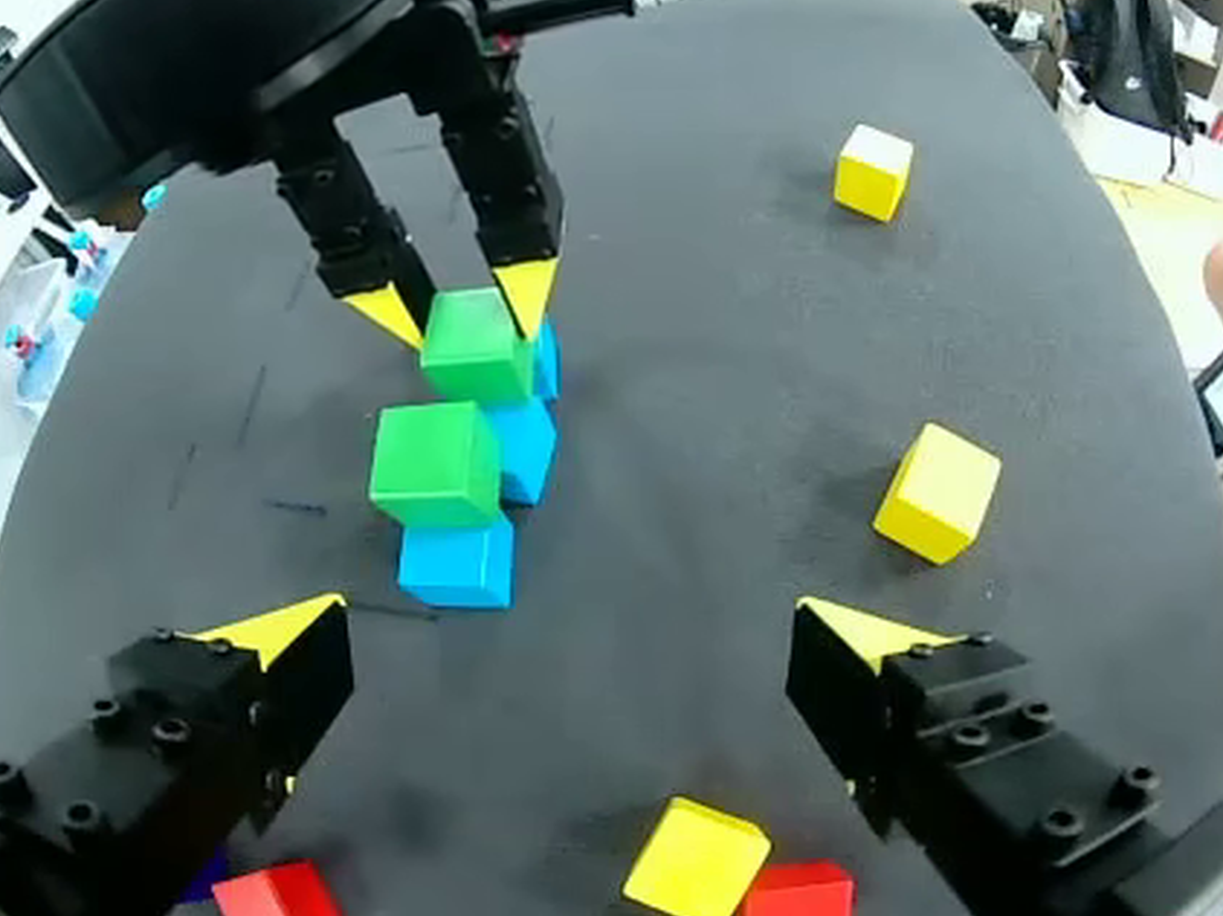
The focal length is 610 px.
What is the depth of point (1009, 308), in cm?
22.1
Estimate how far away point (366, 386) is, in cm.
26.3
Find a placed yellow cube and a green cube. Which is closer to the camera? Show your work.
Placed yellow cube: pixel (876, 160), depth ≈ 23.7 cm
Green cube: pixel (439, 450), depth ≈ 17.0 cm
Compare the depths: 17.0 < 23.7
Answer: green cube
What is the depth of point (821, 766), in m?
0.152
